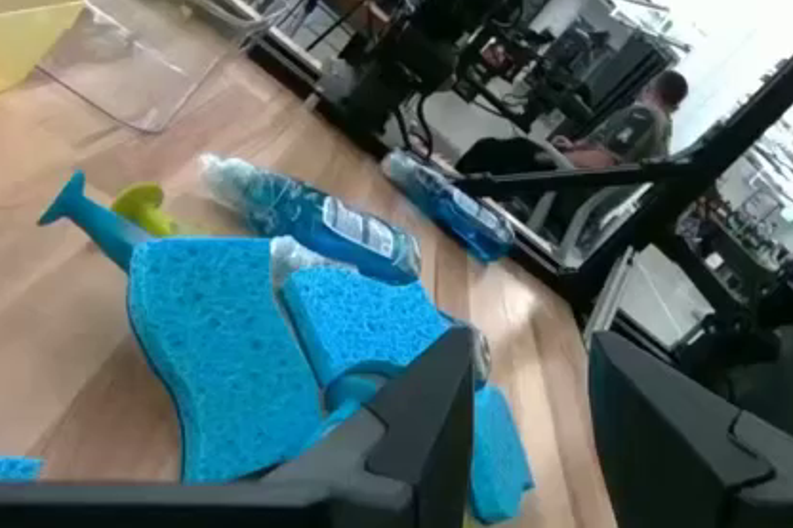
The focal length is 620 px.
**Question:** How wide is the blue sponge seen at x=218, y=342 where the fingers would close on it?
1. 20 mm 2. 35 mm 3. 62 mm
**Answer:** 3.

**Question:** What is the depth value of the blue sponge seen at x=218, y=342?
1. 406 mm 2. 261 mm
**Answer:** 2.

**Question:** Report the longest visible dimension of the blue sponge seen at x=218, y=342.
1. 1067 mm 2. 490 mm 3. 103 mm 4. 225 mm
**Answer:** 3.

